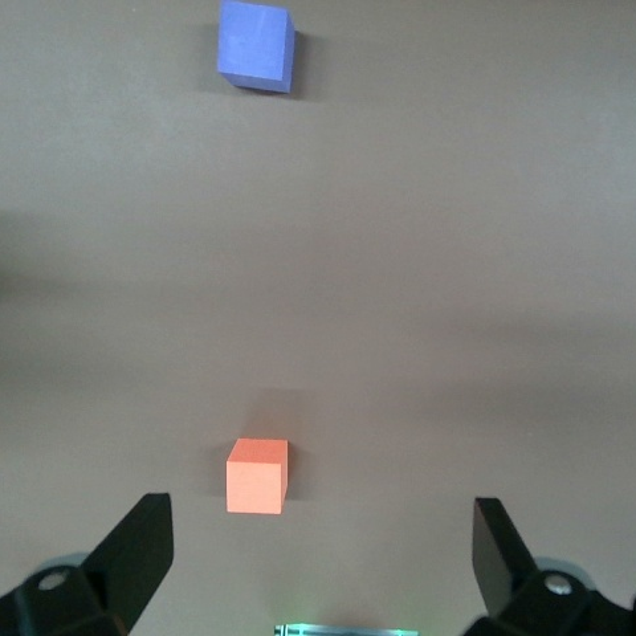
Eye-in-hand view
How far to the left or right of where the gripper is pointing is the blue block? (Unit: cm) -> 8 cm to the left.
Question for the scene: gripper goes 70 cm ahead in its facing direction — is the blue block still beyond it? -> No.
